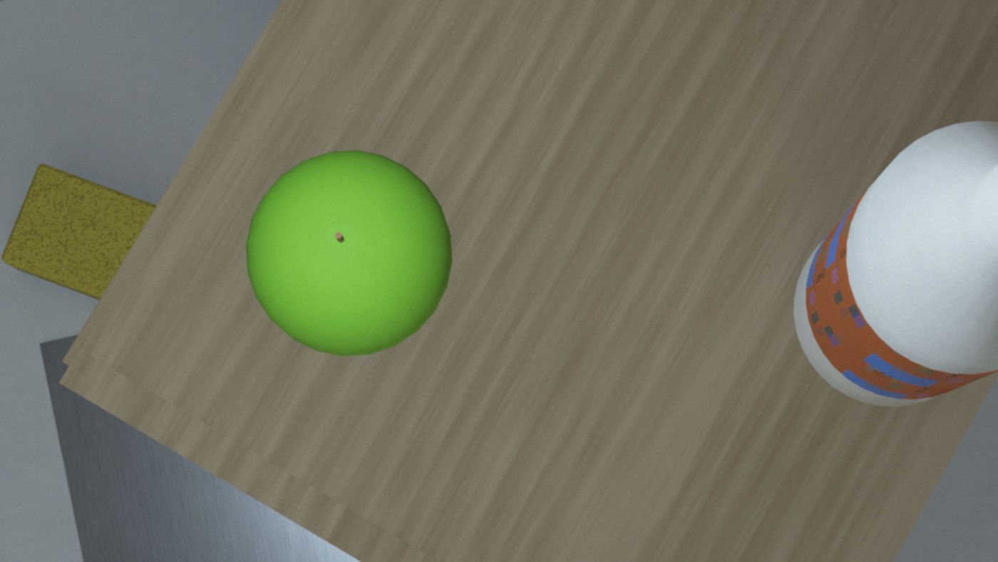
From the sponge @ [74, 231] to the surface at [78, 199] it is 2 centimeters.
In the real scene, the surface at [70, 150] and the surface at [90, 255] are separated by 8 centimeters, point to point.
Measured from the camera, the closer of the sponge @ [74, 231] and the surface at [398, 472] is the surface at [398, 472].
